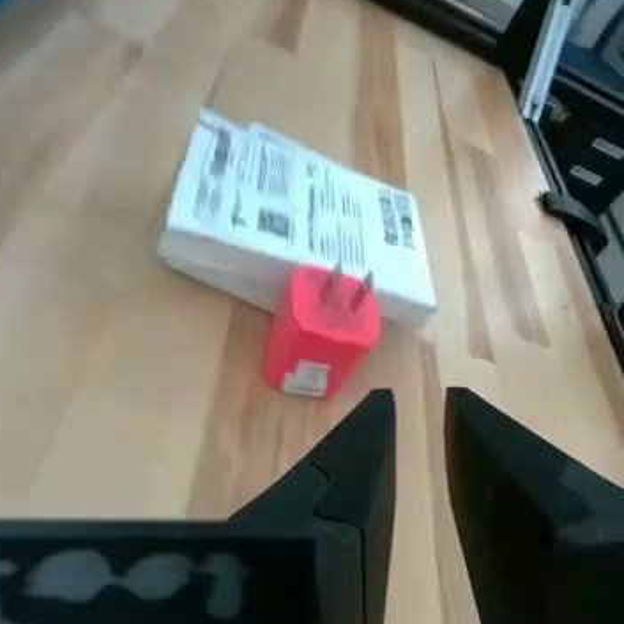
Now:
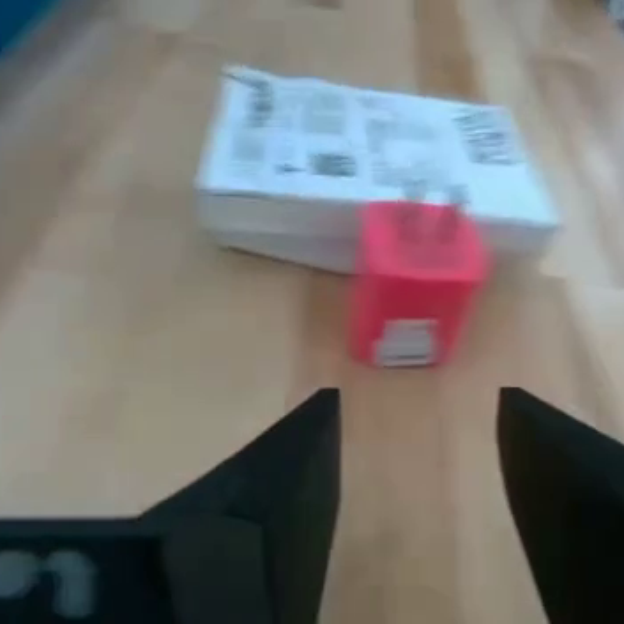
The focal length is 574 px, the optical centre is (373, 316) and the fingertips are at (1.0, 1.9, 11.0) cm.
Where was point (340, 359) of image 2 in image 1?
[252, 381]
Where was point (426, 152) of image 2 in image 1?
[350, 227]
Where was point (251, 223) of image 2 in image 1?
[199, 257]
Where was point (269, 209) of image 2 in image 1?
[217, 251]
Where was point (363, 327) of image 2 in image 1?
[279, 361]
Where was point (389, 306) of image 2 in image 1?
[303, 350]
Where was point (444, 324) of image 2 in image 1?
[338, 370]
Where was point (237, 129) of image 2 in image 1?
[200, 174]
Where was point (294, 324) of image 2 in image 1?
[218, 346]
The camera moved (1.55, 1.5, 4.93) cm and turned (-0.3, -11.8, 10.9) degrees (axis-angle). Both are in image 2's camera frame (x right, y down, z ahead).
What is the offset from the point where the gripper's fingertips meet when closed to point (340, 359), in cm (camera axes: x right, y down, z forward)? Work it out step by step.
In image 1: (252, 381)
Lens distortion: small
Corrected for the turn = (252, 381) rotated by (0.3, 11.8, -10.9) degrees = (385, 387)
Disparity in x = 385 - 340 = 45 px
Pixels from centre = 385 - 373 = 12 px
Depth = (focal length * move right - pixels from centre * move ahead) / disparity = (574 * 1.55 - 12 * 4.93) / 45 = (889.7 - 59.16) / 45 = 830.54 / 45 = 18.5 cm
Right of the camera = (x - centre x) * depth / focal length = (340 - 373) * 18.5 / 574 = -1.1 cm
Down from the camera = (y - centre y) * depth / focal length = (359 - 316) * 18.5 / 574 = 1.4 cm
Offset = (right, down, depth) - fingertips = (-1.1, 1.4, 18.5) - (1.0, 1.9, 11.0) = (-2.1, -0.5, 7.5) cm
Between the fingers? no
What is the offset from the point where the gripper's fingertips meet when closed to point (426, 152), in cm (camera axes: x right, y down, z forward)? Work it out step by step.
In image 1: (350, 227)
Lens distortion: small
Corrected for the turn = (350, 227) rotated by (0.3, 11.8, -10.9) degrees = (451, 218)
Disparity in y = 218 - 152 = 66 px
Pixels from centre = 218 - 316 = -98 px
Depth = (focal length * move down - pixels from centre * move ahead) / disparity = (574 * 1.5 - (-98) * 4.93) / 66 = (861 - (-483.14)) / 66 = 1344.14 / 66 = 20.4 cm
Right of the camera = (x - centre x) * depth / focal length = (426 - 373) * 20.4 / 574 = 1.9 cm
Down from the camera = (y - centre y) * depth / focal length = (152 - 316) * 20.4 / 574 = -5.8 cm
Offset = (right, down, depth) - fingertips = (1.9, -5.8, 20.4) - (1.0, 1.9, 11.0) = (0.9, -7.7, 9.4) cm
Between the fingers? no
